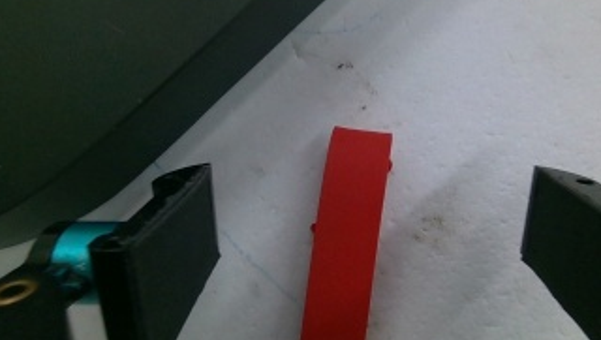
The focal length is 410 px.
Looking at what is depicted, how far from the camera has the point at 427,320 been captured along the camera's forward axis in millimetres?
112

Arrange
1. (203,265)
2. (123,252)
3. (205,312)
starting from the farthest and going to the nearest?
(205,312), (203,265), (123,252)

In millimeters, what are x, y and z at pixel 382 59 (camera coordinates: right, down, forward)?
(25, -34, 123)

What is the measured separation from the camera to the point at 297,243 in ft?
0.381

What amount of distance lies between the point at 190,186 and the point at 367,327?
0.184 ft

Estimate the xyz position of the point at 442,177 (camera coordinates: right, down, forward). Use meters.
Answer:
(0.042, 0.002, 0.117)

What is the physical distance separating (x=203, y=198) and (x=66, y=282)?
0.030m

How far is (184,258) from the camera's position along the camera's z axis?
3.21 inches

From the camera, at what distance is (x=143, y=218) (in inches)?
2.87

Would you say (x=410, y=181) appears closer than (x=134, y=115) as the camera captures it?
No

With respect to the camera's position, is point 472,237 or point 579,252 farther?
point 472,237

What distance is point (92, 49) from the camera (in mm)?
125

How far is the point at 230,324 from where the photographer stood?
0.372ft

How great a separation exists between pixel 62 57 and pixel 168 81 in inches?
2.09

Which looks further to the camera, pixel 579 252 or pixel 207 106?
pixel 207 106

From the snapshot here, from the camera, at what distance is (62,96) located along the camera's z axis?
123mm

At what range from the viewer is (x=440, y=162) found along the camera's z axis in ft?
0.387

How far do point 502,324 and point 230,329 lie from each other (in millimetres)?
76

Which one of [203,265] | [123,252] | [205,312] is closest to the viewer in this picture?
[123,252]

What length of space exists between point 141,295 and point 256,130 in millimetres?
65

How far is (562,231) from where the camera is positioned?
76 mm

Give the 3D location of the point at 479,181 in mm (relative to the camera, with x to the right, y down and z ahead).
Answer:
(53, 3, 117)

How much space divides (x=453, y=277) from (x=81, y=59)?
126mm
